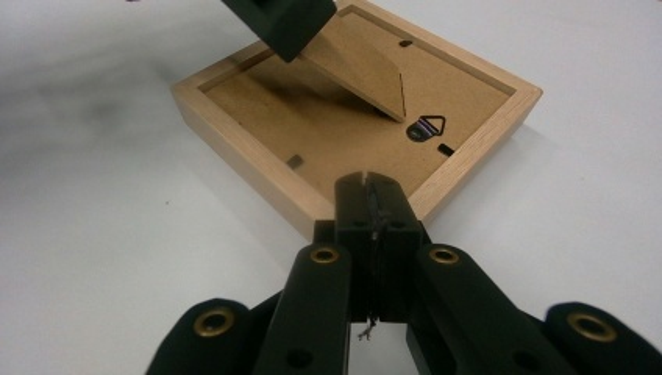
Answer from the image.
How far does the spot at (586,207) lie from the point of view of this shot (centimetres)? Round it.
Approximately 15 centimetres.

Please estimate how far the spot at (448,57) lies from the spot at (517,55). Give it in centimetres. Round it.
Roughly 8 centimetres.

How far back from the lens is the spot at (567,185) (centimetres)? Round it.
The camera is 16 centimetres from the spot at (567,185).

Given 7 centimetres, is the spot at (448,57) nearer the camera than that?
no

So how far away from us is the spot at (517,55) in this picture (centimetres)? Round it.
Looks like 22 centimetres.

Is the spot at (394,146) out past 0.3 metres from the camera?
no

